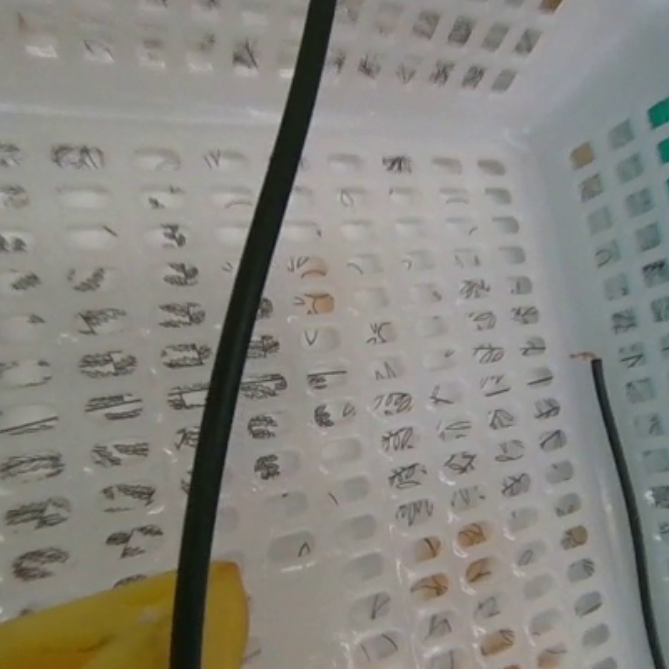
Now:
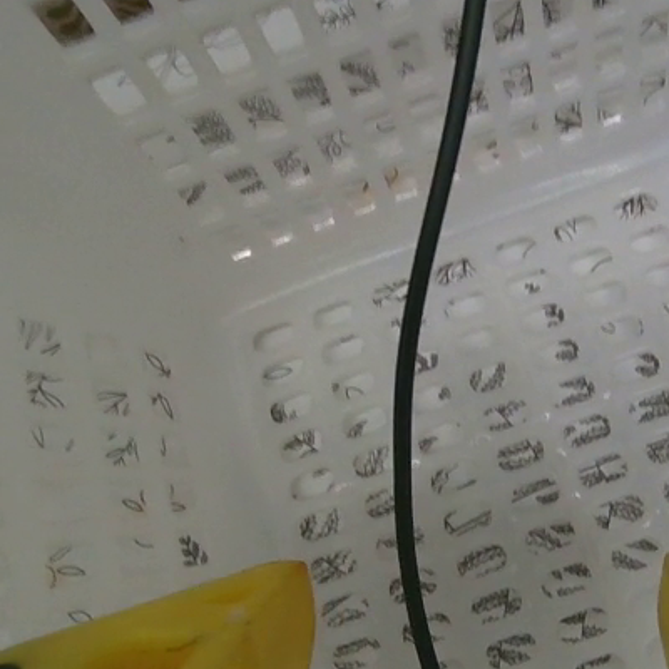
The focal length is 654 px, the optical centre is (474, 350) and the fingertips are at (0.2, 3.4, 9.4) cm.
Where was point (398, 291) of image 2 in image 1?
out of view
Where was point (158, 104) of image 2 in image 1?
out of view
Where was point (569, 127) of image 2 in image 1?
[246, 62]
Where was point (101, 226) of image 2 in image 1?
out of view
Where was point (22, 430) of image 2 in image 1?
out of view
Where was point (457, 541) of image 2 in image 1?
[6, 442]
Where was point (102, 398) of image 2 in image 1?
out of view
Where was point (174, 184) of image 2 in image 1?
out of view
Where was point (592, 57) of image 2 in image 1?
[285, 6]
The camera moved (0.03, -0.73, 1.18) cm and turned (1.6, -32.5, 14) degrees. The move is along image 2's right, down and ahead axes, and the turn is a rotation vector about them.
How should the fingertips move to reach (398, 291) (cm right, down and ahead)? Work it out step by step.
Match in image 1: out of view, so can't triangulate
Depth ~ 16.0 cm
Right of the camera = (x - centre x) * depth / focal length = (398 - 474) * 16.0 / 654 = -1.9 cm
Down from the camera = (y - centre y) * depth / focal length = (291 - 350) * 16.0 / 654 = -1.4 cm
From the fingertips = (right, down, depth) - fingertips = (-1.9, -1.4, 16.0) - (0.2, 3.4, 9.4) = (-2.1, -4.8, 6.6) cm
Would closing now pinch that exact spot? no
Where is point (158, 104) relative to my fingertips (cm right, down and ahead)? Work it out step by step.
Match in image 1: out of view, so can't triangulate
Depth ~ 12.4 cm
Right of the camera = (x - centre x) * depth / focal length = (158 - 474) * 12.4 / 654 = -6.0 cm
Down from the camera = (y - centre y) * depth / focal length = (104 - 350) * 12.4 / 654 = -4.7 cm
From the fingertips = (right, down, depth) - fingertips = (-6.0, -4.7, 12.4) - (0.2, 3.4, 9.4) = (-6.2, -8.1, 3.0) cm
Would closing now pinch that exact spot? no
